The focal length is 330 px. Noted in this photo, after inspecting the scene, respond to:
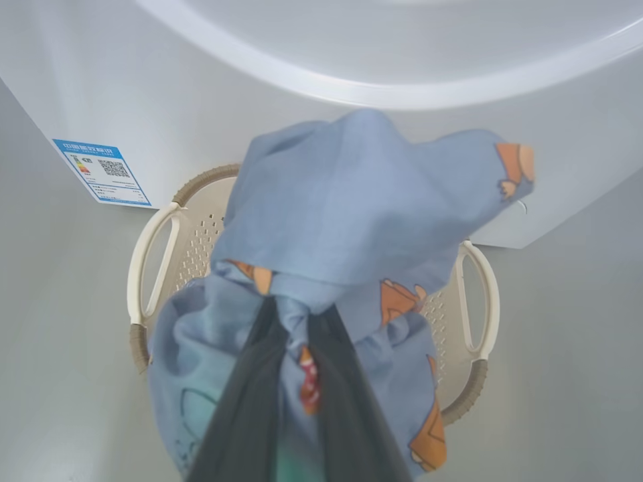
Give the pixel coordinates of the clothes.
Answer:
(348,214)

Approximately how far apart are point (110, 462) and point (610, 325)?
2.079ft

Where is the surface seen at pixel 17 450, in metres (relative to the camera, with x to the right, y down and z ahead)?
(-0.299, 0.208, 0.302)

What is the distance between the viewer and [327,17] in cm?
21.9

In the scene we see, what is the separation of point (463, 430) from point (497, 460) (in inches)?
1.79

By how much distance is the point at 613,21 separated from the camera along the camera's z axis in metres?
0.212

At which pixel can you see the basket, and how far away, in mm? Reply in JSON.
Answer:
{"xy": [146, 255], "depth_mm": 254}

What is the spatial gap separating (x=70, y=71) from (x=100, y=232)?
0.773 feet

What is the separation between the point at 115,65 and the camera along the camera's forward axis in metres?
0.233

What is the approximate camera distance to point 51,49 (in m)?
0.221

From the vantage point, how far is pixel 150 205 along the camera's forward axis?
1.338 feet

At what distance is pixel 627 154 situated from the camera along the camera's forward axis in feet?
0.993

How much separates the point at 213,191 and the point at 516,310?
414 mm

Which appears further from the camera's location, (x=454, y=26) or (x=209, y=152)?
(x=209, y=152)

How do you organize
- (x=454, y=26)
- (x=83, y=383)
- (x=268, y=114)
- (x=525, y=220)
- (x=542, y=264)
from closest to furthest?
1. (x=454, y=26)
2. (x=268, y=114)
3. (x=83, y=383)
4. (x=525, y=220)
5. (x=542, y=264)

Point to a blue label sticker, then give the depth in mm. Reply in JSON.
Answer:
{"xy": [102, 171], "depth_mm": 348}

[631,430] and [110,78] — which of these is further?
[631,430]

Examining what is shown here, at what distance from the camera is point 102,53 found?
8.83 inches

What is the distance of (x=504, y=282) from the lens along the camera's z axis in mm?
471

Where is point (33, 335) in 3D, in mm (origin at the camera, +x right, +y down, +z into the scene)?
(-322, 106, 350)
